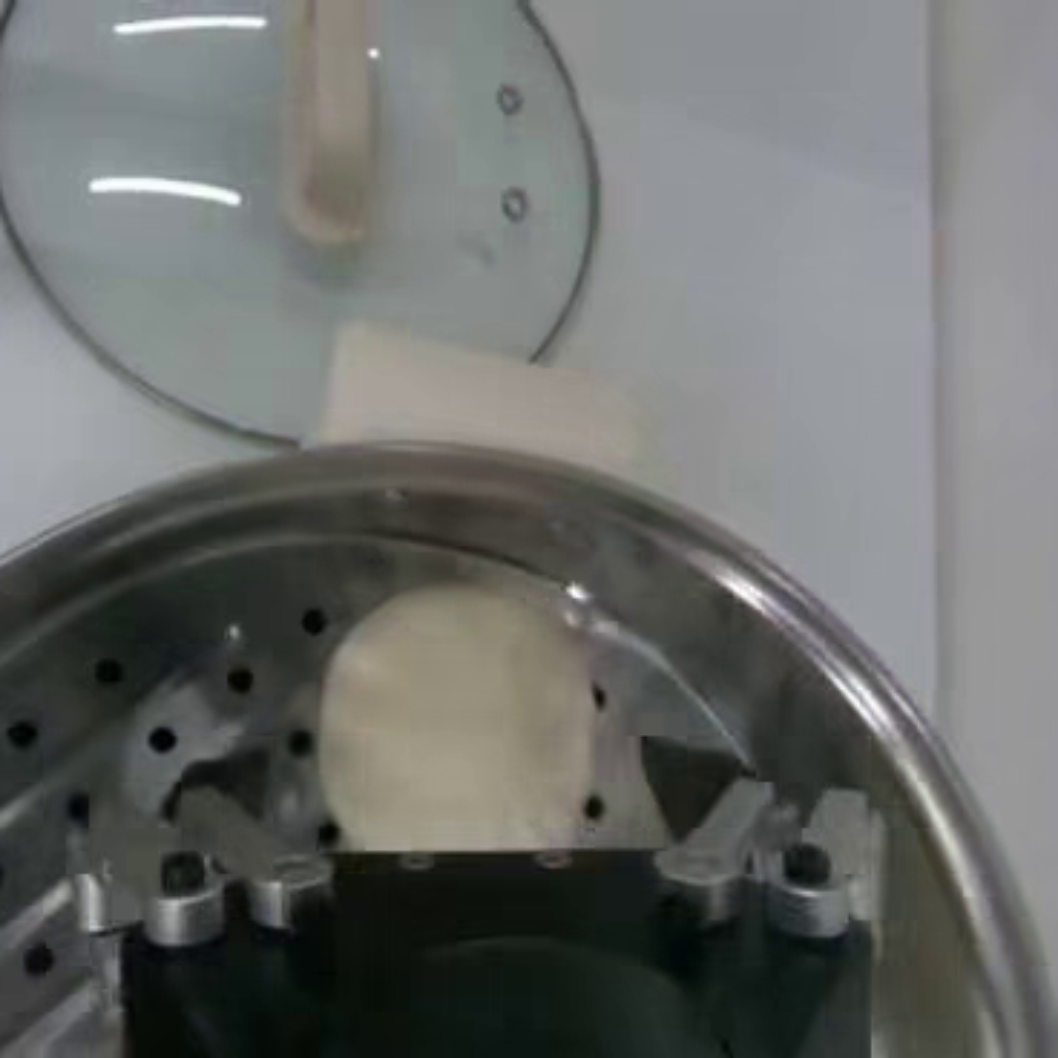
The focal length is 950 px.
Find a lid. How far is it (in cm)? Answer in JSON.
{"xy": [159, 168], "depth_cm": 42.2}
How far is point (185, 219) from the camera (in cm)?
42.1
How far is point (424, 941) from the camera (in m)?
0.142
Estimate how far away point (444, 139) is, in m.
0.462
